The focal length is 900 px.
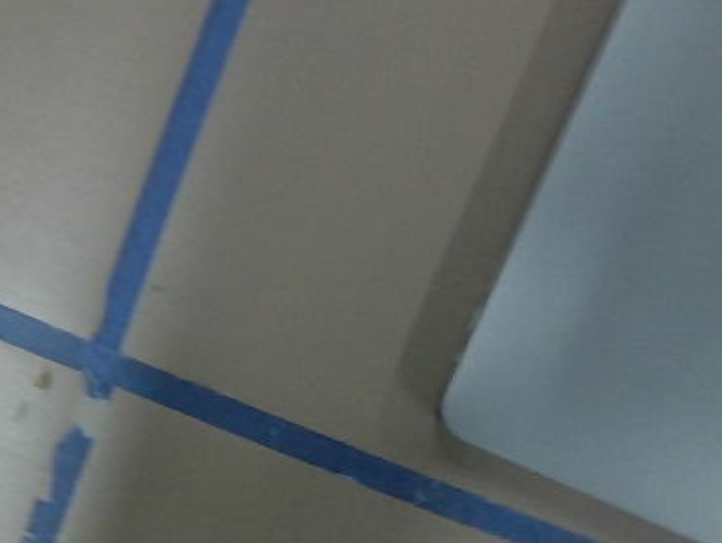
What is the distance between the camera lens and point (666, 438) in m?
0.274

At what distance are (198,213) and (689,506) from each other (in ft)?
0.559

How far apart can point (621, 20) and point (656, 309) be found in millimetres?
82

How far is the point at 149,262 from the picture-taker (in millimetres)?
265

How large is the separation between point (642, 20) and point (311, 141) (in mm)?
98

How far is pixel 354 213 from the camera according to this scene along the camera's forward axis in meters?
0.270

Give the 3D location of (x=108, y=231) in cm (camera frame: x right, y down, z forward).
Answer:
(-7.5, -1.2, 26.4)

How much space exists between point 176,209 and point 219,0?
0.060 m

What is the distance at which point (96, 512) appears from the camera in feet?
0.880

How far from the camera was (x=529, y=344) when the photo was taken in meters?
0.267

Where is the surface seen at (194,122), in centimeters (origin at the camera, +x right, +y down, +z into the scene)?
(-4.9, -4.3, 26.4)

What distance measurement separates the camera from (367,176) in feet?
0.884

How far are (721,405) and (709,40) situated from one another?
4.11 inches

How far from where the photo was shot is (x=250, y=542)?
0.273m

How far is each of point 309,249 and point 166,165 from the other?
48 mm

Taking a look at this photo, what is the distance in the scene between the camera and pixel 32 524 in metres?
0.267

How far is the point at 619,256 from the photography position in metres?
0.269

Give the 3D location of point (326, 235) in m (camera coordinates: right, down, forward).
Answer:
(-0.010, -0.011, 0.269)
